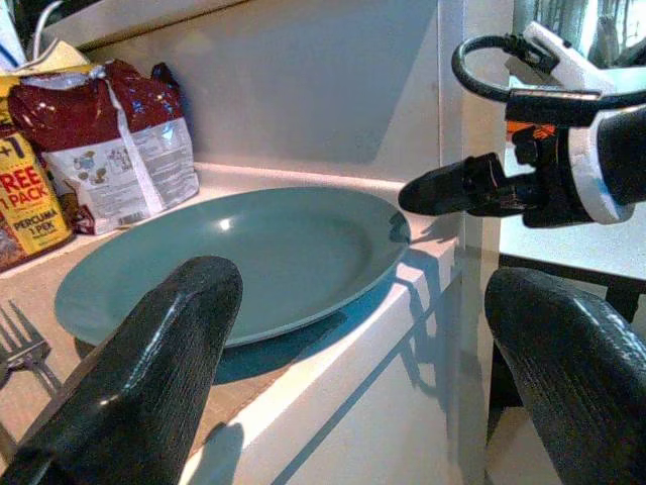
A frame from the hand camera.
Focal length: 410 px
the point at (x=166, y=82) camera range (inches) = 19.3
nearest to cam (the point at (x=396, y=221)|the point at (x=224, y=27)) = point at (x=396, y=221)
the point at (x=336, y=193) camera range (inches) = 14.1
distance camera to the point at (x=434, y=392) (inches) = 15.7
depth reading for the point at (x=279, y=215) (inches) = 14.6
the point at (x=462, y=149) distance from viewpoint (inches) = 12.2
